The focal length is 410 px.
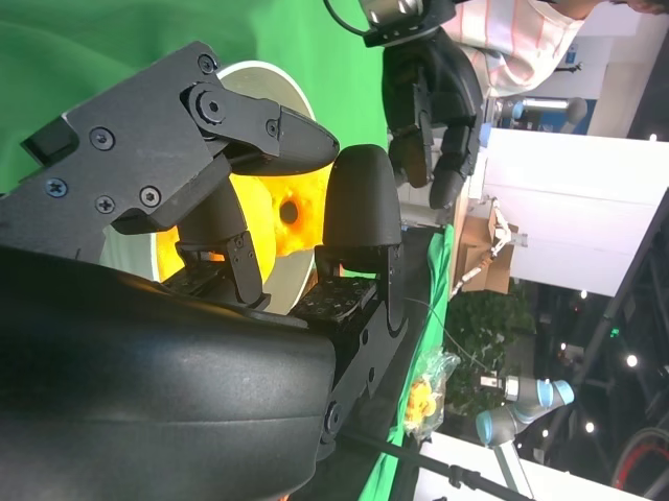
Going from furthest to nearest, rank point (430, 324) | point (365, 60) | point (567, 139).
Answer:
point (567, 139) → point (430, 324) → point (365, 60)

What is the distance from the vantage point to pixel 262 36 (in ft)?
1.305

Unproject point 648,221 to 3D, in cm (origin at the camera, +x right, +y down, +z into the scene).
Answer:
(156.9, -14.2, 204.7)

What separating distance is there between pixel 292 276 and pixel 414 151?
5.67 inches

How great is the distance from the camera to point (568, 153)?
1989 mm

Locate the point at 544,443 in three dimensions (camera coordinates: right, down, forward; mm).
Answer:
(2348, 2240, 4642)

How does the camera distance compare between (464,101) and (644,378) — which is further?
(644,378)

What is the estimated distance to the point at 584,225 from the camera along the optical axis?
2.152 metres

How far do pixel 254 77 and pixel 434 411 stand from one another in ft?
3.421

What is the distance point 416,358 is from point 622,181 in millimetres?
1619

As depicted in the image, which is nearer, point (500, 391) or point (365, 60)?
point (365, 60)

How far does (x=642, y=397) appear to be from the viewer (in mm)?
3914

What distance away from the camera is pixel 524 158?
6.781 ft

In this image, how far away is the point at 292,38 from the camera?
44.9 cm

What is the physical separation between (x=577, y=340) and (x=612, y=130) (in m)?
2.243

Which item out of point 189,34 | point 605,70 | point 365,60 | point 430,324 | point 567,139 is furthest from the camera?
point 605,70

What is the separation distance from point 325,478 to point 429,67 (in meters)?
0.800

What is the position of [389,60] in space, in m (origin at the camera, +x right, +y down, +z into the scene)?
(0.043, -0.168, 0.358)

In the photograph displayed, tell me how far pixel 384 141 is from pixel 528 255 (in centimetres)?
182.7

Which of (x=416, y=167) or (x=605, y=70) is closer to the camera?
(x=416, y=167)

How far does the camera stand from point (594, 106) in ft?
12.385

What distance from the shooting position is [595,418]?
440.7 cm

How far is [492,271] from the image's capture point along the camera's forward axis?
7.267 feet
